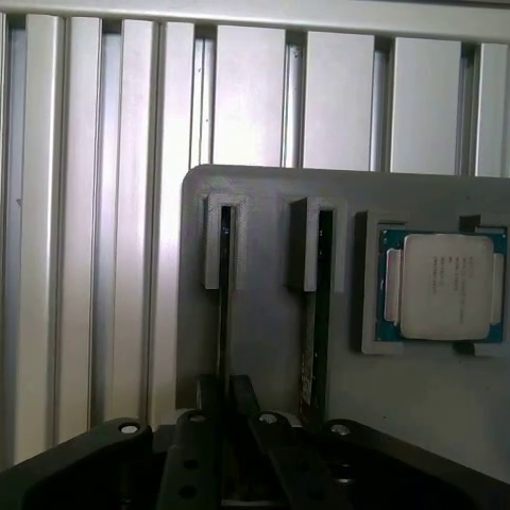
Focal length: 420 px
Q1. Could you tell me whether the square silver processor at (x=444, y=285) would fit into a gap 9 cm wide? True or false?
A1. True

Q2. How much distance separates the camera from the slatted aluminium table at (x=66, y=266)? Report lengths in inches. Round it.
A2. That's 7 in.

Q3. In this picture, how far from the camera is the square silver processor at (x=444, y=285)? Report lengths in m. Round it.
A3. It's 0.16 m away.

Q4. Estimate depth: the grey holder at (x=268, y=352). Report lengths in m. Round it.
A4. It's about 0.17 m away.

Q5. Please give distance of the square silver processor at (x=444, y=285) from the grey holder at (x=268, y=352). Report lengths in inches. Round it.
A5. Around 3 in.

